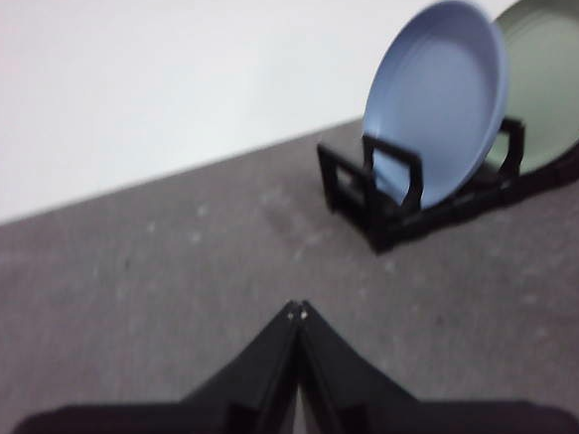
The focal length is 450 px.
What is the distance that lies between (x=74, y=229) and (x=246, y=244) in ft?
0.890

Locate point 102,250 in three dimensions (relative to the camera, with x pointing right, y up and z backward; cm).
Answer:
(-21.5, -3.9, -52.6)

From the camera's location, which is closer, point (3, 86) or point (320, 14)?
point (3, 86)

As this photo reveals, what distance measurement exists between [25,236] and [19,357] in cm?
28.6

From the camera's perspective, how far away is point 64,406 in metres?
0.313

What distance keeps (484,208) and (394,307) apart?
0.158 m

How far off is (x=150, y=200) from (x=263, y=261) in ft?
0.915

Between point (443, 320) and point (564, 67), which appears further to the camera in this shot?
point (564, 67)

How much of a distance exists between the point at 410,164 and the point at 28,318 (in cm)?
37.9

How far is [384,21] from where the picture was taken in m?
0.762

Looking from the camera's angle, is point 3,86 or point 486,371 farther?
point 3,86

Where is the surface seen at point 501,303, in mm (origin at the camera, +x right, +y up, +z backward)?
(148, -60, -313)

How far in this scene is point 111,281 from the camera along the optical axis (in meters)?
0.456

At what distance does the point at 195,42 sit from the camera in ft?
2.237

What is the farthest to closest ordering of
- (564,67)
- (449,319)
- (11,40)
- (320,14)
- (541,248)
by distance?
(320,14), (11,40), (564,67), (541,248), (449,319)

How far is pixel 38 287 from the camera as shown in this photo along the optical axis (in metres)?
0.477

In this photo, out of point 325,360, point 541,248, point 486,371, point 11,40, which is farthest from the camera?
point 11,40

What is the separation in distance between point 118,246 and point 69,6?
0.345 metres

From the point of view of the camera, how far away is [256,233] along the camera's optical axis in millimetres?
485

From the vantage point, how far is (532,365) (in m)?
0.261

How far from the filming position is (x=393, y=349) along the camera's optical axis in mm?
296

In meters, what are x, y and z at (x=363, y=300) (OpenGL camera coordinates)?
(0.058, -0.065, -0.347)

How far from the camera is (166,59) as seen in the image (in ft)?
2.222
